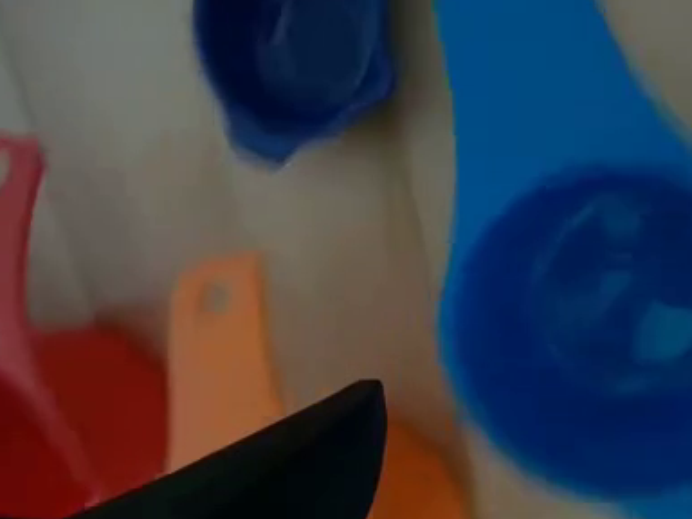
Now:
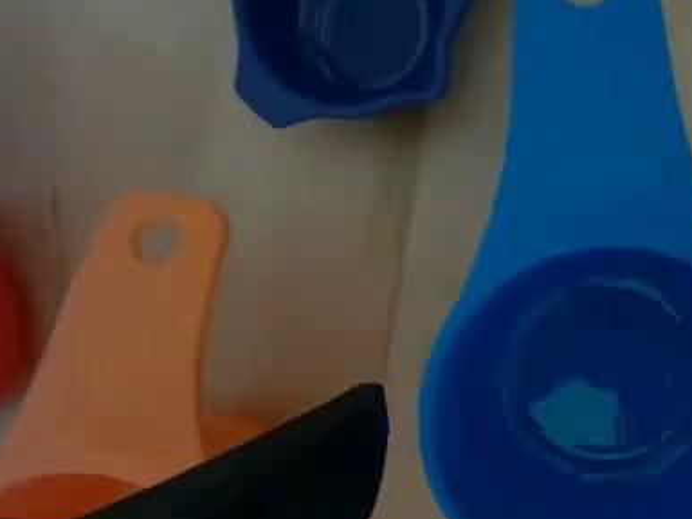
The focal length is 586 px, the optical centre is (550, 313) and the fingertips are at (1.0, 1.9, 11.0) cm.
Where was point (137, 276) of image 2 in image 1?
[209, 329]
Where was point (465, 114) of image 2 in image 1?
[427, 94]
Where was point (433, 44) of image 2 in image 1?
[370, 42]
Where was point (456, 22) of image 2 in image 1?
[382, 12]
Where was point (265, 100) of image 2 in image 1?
[256, 147]
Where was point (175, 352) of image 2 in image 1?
[254, 382]
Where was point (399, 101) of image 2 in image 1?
[359, 107]
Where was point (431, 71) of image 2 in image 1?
[376, 65]
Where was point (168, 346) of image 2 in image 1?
[247, 379]
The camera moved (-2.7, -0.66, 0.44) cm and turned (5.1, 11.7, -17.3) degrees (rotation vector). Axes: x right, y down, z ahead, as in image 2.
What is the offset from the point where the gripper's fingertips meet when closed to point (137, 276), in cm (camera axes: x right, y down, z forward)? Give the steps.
Same point in image 1: (209, 329)
Lens distortion: small
With the camera's turn undone = (209, 329) rotated by (-5.1, -11.7, 17.3) degrees = (32, 249)
Shift in x = 32 - 137 = -105 px
Pixels from centre = 32 - 550 = -518 px
Depth = (focal length * move right - pixels from centre * move ahead) / shift = (586 * (-2.7) - (-518) * 0.44) / (-105) = (-1582.2 - (-227.92)) / (-105) = -1354.28 / (-105) = 12.9 cm
Right of the camera = (x - centre x) * depth / focal length = (137 - 550) * 12.9 / 586 = -9.1 cm
Down from the camera = (y - centre y) * depth / focal length = (276 - 313) * 12.9 / 586 = -0.8 cm
Offset = (right, down, depth) - fingertips = (-9.1, -0.8, 12.9) - (1.0, 1.9, 11.0) = (-10.1, -2.7, 1.9) cm
Between the fingers? no
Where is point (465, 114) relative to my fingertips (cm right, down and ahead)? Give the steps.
Same point in image 1: (427, 94)
Lens distortion: small
With the camera's turn undone = (427, 94) rotated by (-5.1, -11.7, 17.3) degrees = (369, 96)
Shift in x = 369 - 465 = -96 px
Pixels from centre = 369 - 550 = -181 px
Depth = (focal length * move right - pixels from centre * move ahead) / shift = (586 * (-2.7) - (-181) * 0.44) / (-96) = (-1582.2 - (-79.64)) / (-96) = -1502.56 / (-96) = 15.7 cm
Right of the camera = (x - centre x) * depth / focal length = (465 - 550) * 15.7 / 586 = -2.3 cm
Down from the camera = (y - centre y) * depth / focal length = (114 - 313) * 15.7 / 586 = -5.3 cm
Offset = (right, down, depth) - fingertips = (-2.3, -5.3, 15.7) - (1.0, 1.9, 11.0) = (-3.3, -7.2, 4.7) cm
Between the fingers? no
